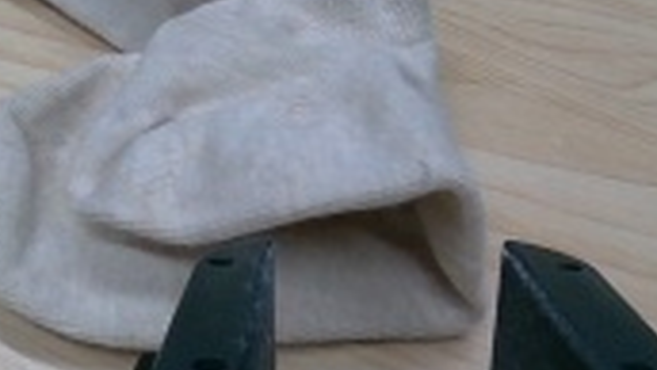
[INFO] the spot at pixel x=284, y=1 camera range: 17cm.
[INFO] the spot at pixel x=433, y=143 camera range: 14cm.
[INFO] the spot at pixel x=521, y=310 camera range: 9cm.
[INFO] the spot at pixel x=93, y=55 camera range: 19cm.
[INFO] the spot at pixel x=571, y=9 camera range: 22cm.
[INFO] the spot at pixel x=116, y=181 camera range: 15cm.
